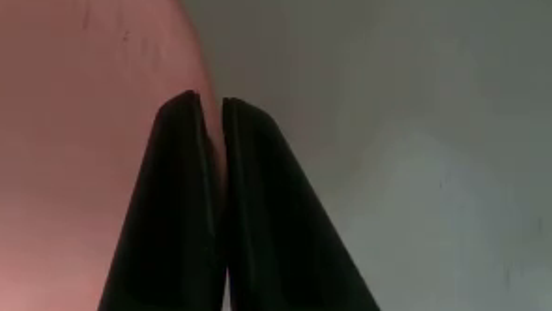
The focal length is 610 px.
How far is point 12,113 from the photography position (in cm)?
16.3

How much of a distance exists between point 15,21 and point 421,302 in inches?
5.49

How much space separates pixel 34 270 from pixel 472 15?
0.178m

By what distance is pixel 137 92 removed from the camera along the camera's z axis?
149mm

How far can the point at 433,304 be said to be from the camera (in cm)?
18.5

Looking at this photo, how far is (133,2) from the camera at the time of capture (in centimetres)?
14.3

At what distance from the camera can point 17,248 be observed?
16.3 centimetres

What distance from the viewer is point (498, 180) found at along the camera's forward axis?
0.669ft

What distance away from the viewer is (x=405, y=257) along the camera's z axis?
19.4 cm

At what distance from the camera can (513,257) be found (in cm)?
19.1

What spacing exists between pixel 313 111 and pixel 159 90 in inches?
3.47

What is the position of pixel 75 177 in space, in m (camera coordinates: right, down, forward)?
(-0.054, 0.006, 0.159)

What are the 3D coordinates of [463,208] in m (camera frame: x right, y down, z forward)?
(0.056, 0.016, 0.200)

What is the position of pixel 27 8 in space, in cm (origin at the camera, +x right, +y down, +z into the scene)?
(-6.7, -4.0, 15.5)

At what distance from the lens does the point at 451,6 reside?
0.786 feet
